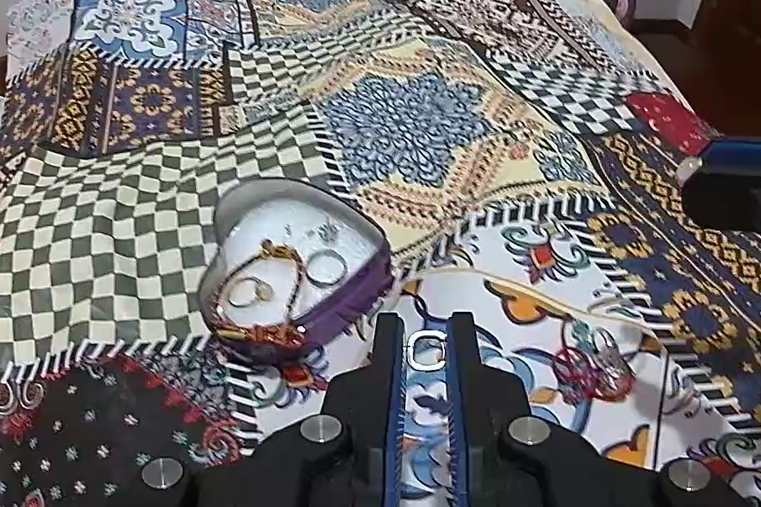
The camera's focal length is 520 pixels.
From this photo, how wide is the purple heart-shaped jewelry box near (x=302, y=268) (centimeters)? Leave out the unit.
9.2
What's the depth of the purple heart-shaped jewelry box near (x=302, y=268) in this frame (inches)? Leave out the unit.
10.1
